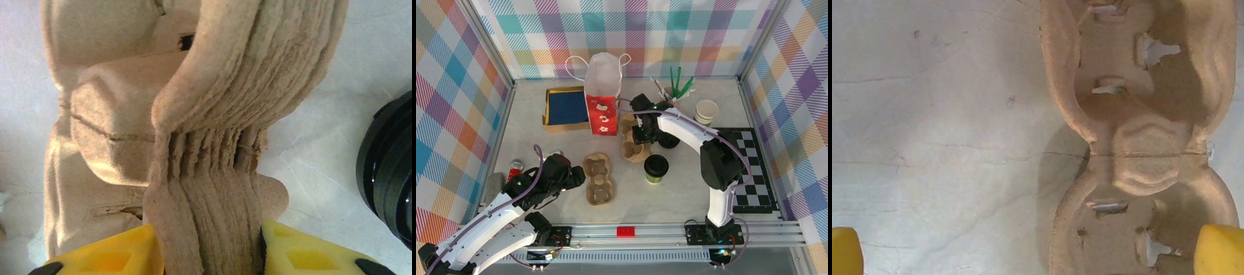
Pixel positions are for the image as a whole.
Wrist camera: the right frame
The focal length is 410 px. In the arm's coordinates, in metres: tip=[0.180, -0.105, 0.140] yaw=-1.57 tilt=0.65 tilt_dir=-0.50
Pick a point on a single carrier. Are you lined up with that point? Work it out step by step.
Single carrier: at (1140, 49)
Spot straight below the gripper: (941, 187)
Offset right in the image ~ 0.113 m
Offset up in the image ~ 0.076 m
Image right, in the arm's axes = (cos(yaw), sin(yaw)) = (cos(-1.57), sin(-1.57)) = (0.001, -1.000)
Image up, in the arm's axes = (-sin(yaw), cos(yaw)) = (1.000, 0.001)
Move = offset right * image right + offset up * image up = 0.113 * (0.001, -1.000) + 0.076 * (1.000, 0.001) = (0.076, -0.113) m
Target = tip + move = (0.180, -0.105) + (0.076, -0.113) = (0.256, -0.218) m
Length of the move = sqrt(0.076**2 + (-0.113)**2) = 0.136 m
Lined up (within 0.02 m)? 0.136 >= 0.02, so no
